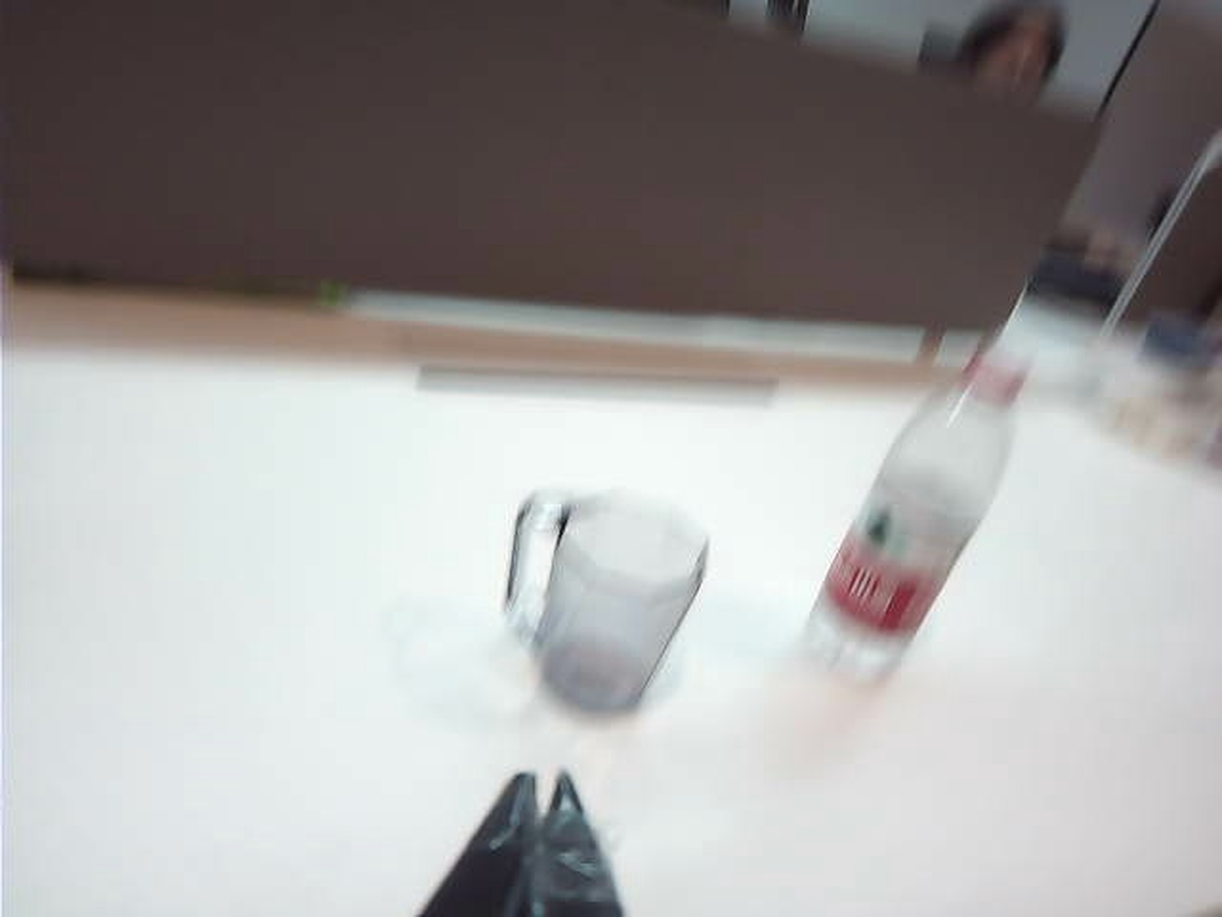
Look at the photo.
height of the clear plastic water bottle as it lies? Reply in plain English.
The clear plastic water bottle stands 20.7 centimeters high.
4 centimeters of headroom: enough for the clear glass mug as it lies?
nope
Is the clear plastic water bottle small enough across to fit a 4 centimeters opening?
nope
